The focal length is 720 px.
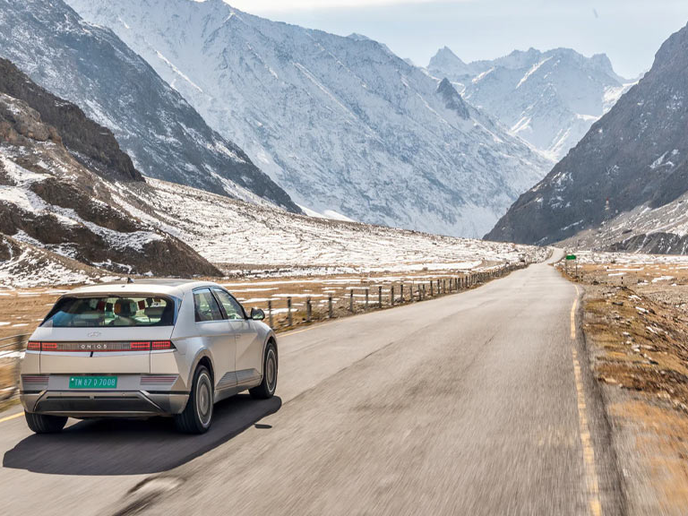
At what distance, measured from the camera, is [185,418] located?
7.93m

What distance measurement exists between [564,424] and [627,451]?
4.02 ft

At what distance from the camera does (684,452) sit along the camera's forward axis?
7.26 metres

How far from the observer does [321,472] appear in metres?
6.61

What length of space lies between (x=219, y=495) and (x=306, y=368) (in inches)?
288

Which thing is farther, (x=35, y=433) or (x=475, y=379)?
(x=475, y=379)

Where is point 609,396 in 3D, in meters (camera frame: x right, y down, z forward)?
(3.71, 1.93, 10.16)

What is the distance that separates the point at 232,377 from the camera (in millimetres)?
9188

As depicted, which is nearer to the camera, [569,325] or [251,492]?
[251,492]

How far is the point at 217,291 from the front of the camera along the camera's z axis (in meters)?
9.70

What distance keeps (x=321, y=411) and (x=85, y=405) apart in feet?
10.0

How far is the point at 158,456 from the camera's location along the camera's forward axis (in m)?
7.25

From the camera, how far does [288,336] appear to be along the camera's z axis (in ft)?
64.1

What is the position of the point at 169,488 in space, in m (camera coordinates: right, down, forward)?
(-1.49, 1.97, 6.17)

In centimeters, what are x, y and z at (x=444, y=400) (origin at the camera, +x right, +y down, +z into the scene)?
(139, 197, 999)

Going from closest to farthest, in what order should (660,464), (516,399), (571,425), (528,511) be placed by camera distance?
(528,511)
(660,464)
(571,425)
(516,399)

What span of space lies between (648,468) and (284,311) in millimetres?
28746

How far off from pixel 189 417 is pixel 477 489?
3.36m

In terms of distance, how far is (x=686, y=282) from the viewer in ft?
203

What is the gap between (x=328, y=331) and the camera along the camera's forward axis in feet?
66.6

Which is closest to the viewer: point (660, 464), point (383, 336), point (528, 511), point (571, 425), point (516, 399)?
point (528, 511)

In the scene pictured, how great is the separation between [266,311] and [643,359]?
2286 centimetres

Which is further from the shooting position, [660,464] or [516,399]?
[516,399]
